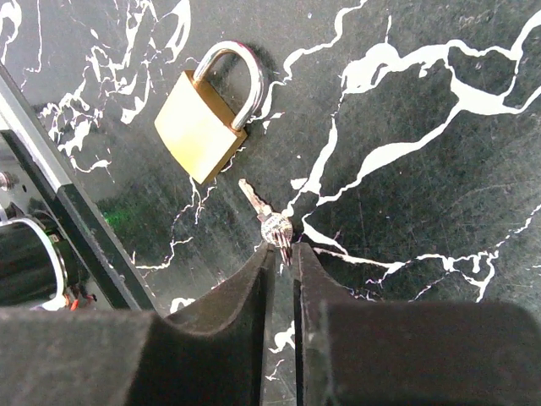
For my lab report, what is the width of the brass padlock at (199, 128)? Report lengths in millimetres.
36 mm.
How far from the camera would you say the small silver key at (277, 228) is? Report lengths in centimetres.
15.4 cm.
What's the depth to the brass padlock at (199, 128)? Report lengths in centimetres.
14.9 cm.
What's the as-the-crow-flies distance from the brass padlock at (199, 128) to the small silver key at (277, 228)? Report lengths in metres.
0.052 m.
